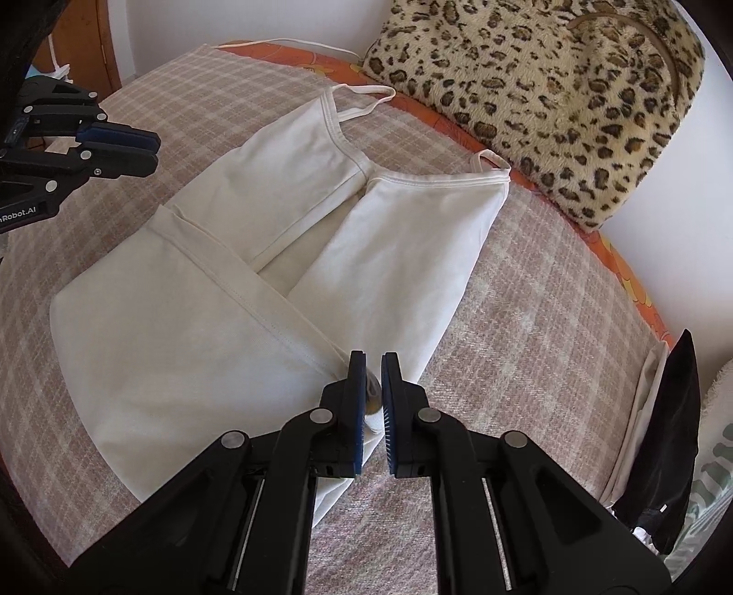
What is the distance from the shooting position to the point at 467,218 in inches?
6.47

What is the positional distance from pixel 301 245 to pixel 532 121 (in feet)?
0.889

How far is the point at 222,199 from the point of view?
0.523 feet

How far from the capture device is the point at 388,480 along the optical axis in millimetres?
120

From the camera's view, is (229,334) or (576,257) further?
(576,257)

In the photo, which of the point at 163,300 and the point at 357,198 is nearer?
the point at 163,300

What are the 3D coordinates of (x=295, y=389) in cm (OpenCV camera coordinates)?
(-3.3, 4.6, 12.0)

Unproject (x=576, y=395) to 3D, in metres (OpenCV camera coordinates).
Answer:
(0.160, 0.081, 0.163)

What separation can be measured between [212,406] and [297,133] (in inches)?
7.31

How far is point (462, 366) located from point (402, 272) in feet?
0.216

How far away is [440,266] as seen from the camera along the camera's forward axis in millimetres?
155

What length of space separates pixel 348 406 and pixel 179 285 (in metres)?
0.109

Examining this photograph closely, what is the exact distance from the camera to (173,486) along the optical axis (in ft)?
0.140

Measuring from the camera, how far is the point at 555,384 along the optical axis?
0.164 metres

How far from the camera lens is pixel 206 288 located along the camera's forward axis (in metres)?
0.127

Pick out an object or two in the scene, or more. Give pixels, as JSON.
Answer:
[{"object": "folded black garment", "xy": [664, 458]}]

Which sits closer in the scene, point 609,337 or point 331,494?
point 331,494

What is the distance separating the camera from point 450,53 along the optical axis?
0.228 metres
